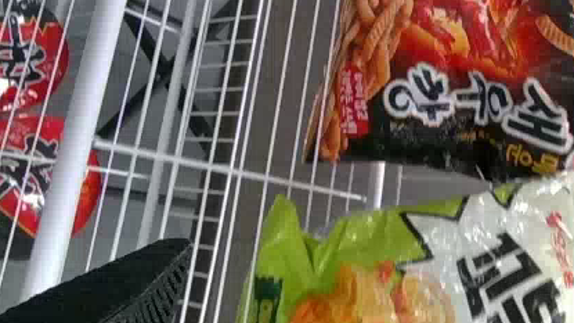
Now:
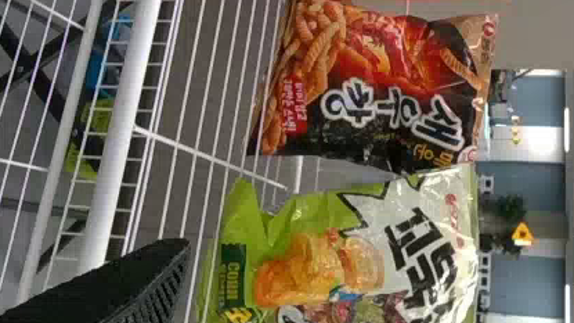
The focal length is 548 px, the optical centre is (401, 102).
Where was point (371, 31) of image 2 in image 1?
[445, 2]
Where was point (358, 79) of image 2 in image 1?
[427, 65]
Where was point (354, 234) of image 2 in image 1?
[414, 270]
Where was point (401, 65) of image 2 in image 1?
[486, 43]
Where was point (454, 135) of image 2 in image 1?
[558, 131]
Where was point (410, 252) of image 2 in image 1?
[491, 295]
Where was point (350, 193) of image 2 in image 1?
[415, 212]
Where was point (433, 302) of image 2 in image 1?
out of view
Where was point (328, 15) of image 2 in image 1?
out of view
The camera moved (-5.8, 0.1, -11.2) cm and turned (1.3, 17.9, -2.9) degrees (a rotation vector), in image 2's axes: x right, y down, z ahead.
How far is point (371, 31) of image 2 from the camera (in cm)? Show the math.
In image 1: (445, 2)
Lens distortion: small
Corrected for the turn = (445, 2) rotated by (-1.3, -17.9, 2.9) degrees = (276, 11)
Shift in x = 276 - 371 = -95 px
Pixels from centre = 276 - 401 = -125 px
Depth = (focal length × move right - pixels from centre × move ahead) / shift = (548 × (-5.8) - (-125) × (-11.2)) / (-95) = (-3178.4 - 1400) / (-95) = -4578.4 / (-95) = 48.2 cm
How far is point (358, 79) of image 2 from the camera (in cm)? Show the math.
In image 1: (427, 65)
Lens distortion: small
Corrected for the turn = (427, 65) rotated by (-1.3, -17.9, 2.9) degrees = (254, 73)
Shift in x = 254 - 358 = -104 px
Pixels from centre = 254 - 401 = -147 px
Depth = (focal length × move right - pixels from centre × move ahead) / shift = (548 × (-5.8) - (-147) × (-11.2)) / (-104) = (-3178.4 - 1646.4) / (-104) = -4824.8 / (-104) = 46.4 cm
